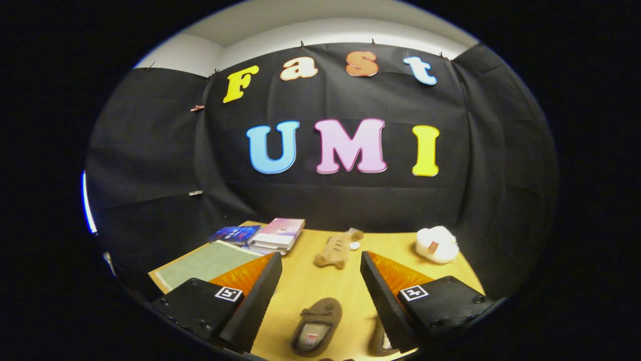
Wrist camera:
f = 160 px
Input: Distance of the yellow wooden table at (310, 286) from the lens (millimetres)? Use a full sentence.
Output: From where the picture was taken, the yellow wooden table at (310, 286) is about 426 millimetres away.
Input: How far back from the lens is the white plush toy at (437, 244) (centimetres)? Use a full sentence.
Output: From the lens, the white plush toy at (437, 244) is about 42.2 centimetres away.
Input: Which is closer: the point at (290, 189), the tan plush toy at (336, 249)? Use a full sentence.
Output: Measured from the camera, the closer of the point at (290, 189) and the tan plush toy at (336, 249) is the tan plush toy at (336, 249).
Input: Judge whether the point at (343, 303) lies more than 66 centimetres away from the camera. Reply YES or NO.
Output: NO
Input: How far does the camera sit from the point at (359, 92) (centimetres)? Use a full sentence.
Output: Relative to the camera, the point at (359, 92) sits at a depth of 72.9 centimetres.
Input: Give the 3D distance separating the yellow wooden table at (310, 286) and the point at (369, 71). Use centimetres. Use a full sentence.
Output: The yellow wooden table at (310, 286) and the point at (369, 71) are 118.7 centimetres apart.
